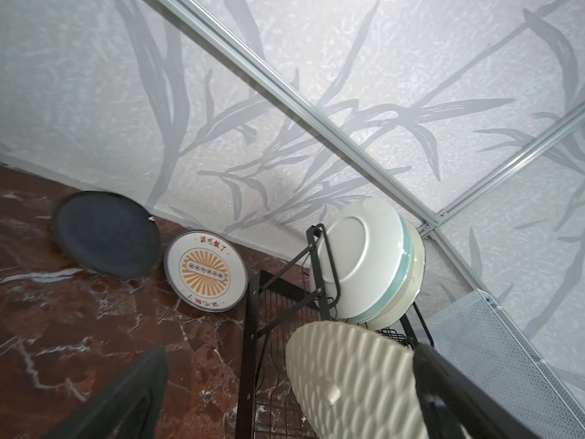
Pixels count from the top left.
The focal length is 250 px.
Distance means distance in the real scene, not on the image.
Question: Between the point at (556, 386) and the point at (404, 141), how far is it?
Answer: 24.5 inches.

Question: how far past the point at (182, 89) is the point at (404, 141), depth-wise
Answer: 7.3 inches.

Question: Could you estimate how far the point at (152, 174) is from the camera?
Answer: 21.8 inches.

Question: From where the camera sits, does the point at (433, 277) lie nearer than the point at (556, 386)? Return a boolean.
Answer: False

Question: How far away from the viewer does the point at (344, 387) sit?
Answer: 6.0 inches.

